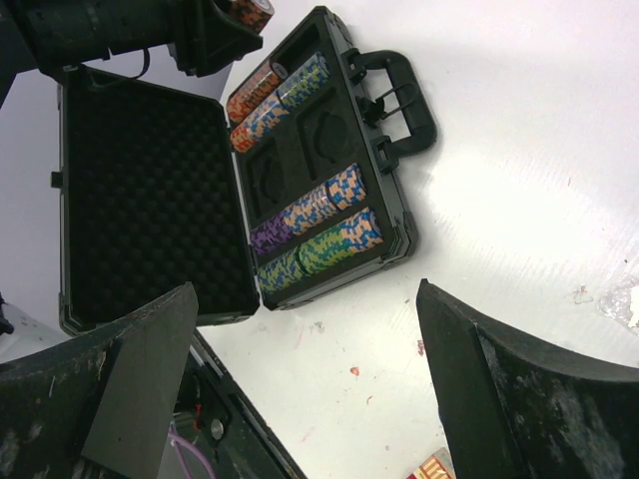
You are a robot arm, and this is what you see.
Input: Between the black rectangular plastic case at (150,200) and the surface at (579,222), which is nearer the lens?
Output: The surface at (579,222)
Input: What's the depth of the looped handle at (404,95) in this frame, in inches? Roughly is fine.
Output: Around 17 in
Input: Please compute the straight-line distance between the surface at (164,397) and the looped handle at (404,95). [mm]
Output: Around 391 mm
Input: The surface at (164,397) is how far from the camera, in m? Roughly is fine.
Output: Around 0.12 m
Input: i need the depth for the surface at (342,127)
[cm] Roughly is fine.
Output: Around 46 cm
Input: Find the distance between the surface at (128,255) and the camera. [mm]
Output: Around 436 mm
